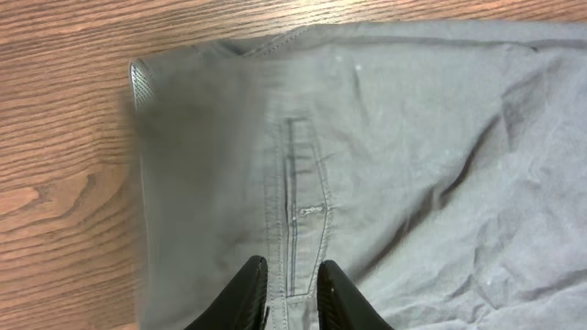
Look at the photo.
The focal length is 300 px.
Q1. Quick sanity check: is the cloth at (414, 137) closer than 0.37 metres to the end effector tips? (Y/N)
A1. Y.

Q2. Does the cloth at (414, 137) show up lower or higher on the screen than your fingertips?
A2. Higher.

